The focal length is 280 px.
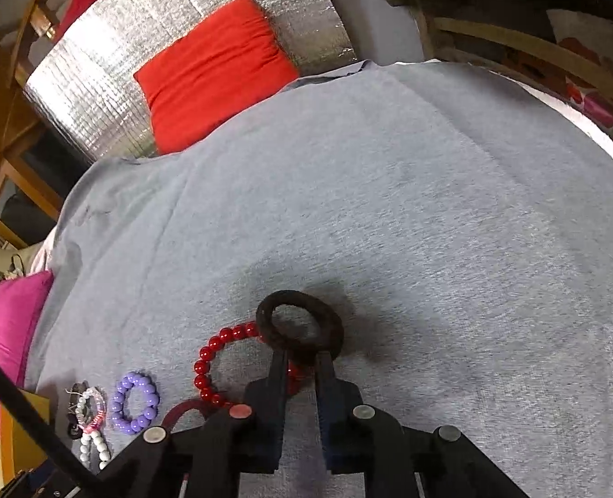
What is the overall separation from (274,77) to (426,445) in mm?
683

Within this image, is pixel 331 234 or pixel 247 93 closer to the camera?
pixel 331 234

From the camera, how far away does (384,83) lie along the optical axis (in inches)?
12.16

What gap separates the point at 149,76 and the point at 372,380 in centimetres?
90.2

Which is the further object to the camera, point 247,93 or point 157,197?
point 247,93

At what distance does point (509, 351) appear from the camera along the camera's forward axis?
3.90 inches

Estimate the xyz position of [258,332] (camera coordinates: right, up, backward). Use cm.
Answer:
(-2.6, -4.4, -14.4)

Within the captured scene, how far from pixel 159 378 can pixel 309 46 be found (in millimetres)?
862

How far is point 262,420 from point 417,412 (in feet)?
0.245

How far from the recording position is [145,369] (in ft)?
0.580

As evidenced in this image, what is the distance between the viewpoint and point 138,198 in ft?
1.411

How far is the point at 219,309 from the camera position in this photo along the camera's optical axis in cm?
18.3

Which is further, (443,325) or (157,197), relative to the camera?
(157,197)

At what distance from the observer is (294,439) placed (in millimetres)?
114

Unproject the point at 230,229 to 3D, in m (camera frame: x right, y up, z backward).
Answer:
(-0.066, 0.018, -0.238)

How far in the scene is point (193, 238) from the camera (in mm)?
257

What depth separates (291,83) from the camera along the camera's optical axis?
50.8 cm

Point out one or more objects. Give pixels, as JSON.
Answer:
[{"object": "dark brown bangle", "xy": [300, 329]}, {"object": "red bead bracelet", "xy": [220, 365]}]
